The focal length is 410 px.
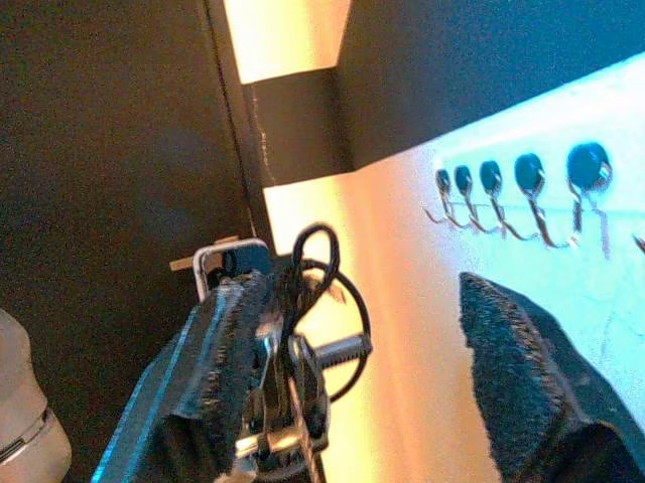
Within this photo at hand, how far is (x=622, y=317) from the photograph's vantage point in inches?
6.53

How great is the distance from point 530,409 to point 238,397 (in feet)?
0.191

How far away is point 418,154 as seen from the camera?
0.408 m

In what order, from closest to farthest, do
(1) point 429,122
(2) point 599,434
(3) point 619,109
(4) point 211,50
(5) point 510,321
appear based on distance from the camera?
(2) point 599,434, (5) point 510,321, (3) point 619,109, (1) point 429,122, (4) point 211,50

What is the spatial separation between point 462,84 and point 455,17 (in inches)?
1.78

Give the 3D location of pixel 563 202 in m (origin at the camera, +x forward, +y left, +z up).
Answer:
(0.191, -0.114, 0.015)

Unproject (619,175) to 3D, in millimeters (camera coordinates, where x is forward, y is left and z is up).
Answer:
(156, -114, 23)

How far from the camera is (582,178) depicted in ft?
0.581

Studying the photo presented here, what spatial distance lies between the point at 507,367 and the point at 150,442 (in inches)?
2.77

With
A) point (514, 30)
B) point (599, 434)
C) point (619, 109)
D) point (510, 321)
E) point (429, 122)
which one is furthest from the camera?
point (429, 122)

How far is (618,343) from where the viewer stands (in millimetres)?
171

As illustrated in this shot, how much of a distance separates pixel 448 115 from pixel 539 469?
0.933 ft

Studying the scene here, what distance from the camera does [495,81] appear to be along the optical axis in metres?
0.241

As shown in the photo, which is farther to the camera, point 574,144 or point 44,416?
point 44,416

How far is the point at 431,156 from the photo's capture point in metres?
0.371

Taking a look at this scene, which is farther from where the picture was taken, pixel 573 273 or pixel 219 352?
pixel 573 273

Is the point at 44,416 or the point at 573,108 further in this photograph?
the point at 44,416

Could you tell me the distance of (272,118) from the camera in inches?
35.38

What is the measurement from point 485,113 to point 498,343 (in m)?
0.205

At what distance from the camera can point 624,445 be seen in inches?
2.57

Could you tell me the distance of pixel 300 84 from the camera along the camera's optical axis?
2.927 feet

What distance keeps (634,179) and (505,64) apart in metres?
0.108

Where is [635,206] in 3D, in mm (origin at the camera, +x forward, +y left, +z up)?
(151, -116, 10)
